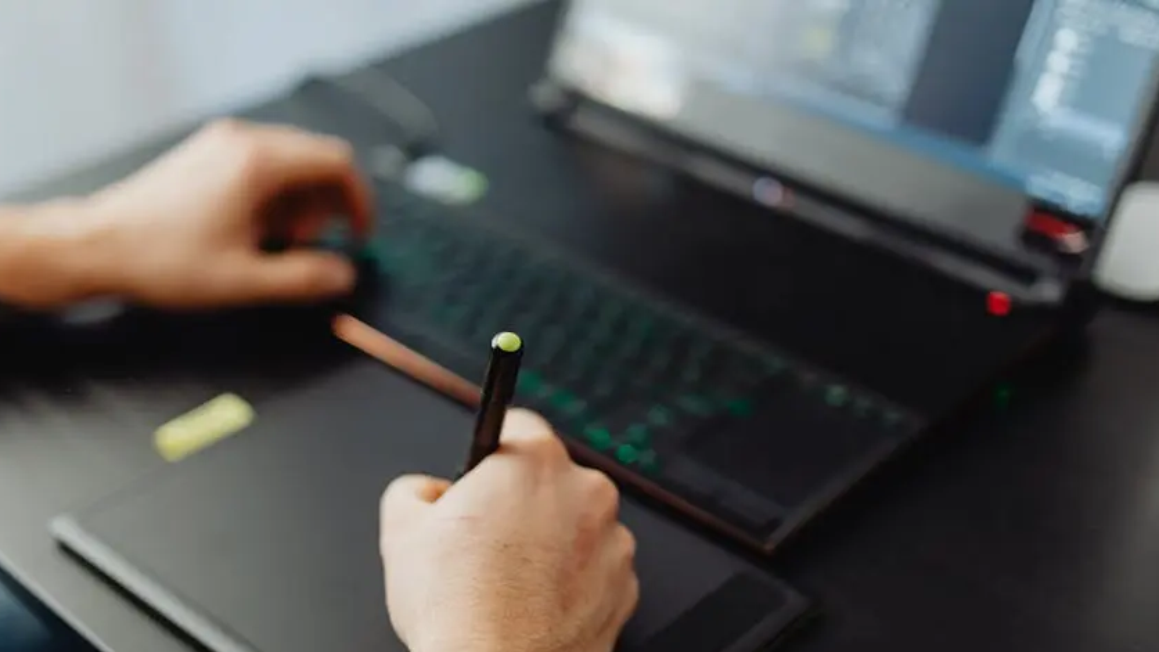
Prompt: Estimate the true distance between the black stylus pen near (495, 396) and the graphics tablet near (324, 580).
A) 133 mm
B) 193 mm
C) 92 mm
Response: C

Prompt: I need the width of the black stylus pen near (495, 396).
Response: 10 mm

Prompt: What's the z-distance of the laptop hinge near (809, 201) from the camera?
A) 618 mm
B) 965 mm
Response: B

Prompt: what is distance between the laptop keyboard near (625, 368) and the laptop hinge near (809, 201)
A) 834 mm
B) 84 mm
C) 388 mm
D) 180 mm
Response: D

